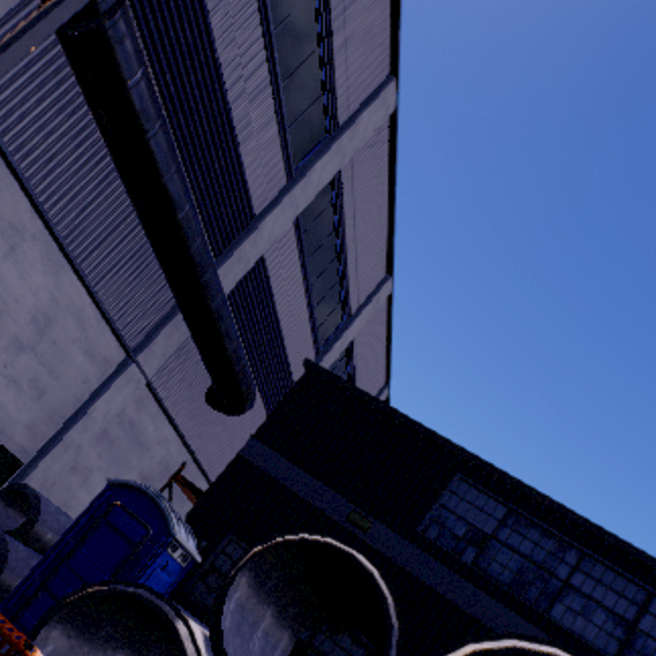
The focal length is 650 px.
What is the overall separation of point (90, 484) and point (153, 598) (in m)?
9.13

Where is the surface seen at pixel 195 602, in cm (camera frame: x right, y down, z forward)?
(-264, 547, 1221)

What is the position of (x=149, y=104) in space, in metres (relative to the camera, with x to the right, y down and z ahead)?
(-2.56, -3.11, 9.22)

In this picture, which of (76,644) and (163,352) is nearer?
(76,644)

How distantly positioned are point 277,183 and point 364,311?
8.95 metres

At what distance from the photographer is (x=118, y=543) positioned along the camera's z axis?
29.9 ft

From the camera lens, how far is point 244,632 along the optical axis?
785 centimetres

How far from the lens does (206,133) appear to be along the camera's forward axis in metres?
12.8

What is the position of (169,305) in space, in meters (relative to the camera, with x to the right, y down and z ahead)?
(-3.56, -0.48, 14.15)

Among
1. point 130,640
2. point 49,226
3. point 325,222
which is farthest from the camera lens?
point 325,222

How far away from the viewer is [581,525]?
497 inches

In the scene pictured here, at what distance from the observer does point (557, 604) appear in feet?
39.6

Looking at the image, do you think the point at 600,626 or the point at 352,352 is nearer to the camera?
the point at 600,626

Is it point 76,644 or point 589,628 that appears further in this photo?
point 589,628

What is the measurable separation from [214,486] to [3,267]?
20.8ft

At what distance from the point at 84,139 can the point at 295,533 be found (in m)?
7.09

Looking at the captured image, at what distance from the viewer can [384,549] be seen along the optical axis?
12616mm

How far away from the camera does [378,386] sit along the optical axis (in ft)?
100

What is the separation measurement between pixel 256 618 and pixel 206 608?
14.4 ft

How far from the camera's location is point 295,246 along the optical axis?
17.8m

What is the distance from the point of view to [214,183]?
44.8ft

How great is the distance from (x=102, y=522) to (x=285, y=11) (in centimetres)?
1030

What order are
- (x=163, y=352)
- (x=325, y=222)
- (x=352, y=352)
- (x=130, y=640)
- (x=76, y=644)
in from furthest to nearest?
(x=352, y=352)
(x=325, y=222)
(x=163, y=352)
(x=130, y=640)
(x=76, y=644)
